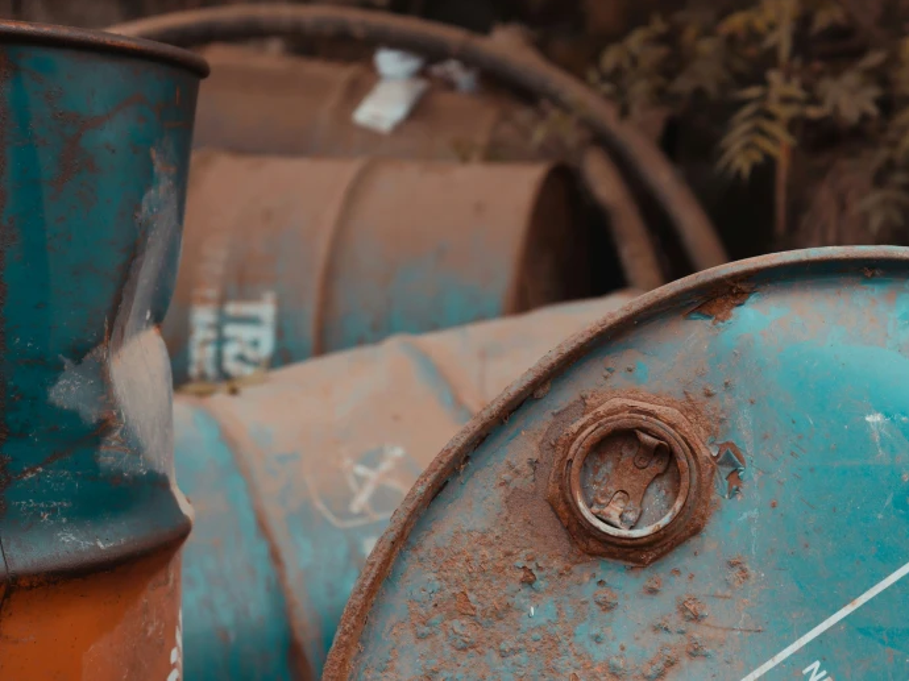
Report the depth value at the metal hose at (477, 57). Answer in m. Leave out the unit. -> 1.974
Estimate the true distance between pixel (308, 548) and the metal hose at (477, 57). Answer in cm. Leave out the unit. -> 86.5
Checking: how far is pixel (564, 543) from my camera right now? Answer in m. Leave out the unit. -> 0.983
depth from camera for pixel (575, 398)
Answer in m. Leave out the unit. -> 0.992
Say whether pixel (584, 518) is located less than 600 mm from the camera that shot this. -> no
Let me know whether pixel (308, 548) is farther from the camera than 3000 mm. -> no
